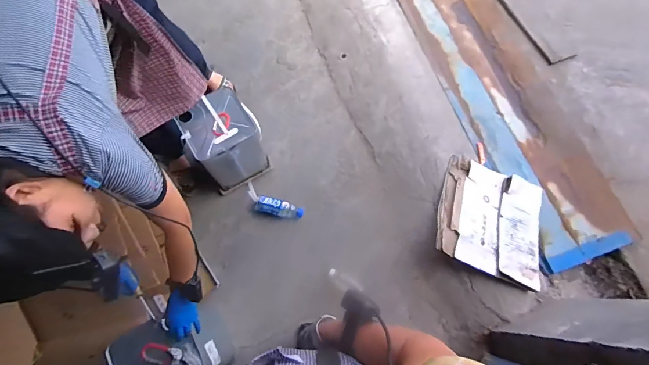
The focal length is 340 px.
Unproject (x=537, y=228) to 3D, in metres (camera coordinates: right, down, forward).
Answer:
(0.896, 0.191, 1.439)

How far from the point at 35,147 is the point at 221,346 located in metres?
0.944

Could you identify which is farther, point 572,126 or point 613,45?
point 613,45

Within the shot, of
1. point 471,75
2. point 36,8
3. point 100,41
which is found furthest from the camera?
point 471,75

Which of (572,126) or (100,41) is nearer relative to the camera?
(100,41)

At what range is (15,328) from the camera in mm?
1154

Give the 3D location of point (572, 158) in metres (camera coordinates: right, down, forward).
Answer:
(1.099, -0.107, 1.518)

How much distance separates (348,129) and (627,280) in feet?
4.497

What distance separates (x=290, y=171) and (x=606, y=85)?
5.512ft

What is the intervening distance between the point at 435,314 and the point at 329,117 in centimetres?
96.0

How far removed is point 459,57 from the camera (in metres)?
1.760

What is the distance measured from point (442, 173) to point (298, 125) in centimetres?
67.9

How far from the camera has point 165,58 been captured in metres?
1.002

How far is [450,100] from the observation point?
1.625 metres

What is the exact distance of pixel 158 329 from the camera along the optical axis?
1.014 m

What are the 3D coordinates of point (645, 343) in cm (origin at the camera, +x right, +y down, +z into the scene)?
(66.5, 33.3, 70.9)

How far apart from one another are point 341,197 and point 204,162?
0.599m

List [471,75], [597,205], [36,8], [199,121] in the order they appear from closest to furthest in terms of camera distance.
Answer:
[36,8] → [199,121] → [597,205] → [471,75]

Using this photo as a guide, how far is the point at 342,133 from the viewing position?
5.255 feet

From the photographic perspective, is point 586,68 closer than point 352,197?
No

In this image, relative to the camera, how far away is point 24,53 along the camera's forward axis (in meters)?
0.585

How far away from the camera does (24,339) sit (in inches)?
46.26

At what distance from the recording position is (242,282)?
1381mm
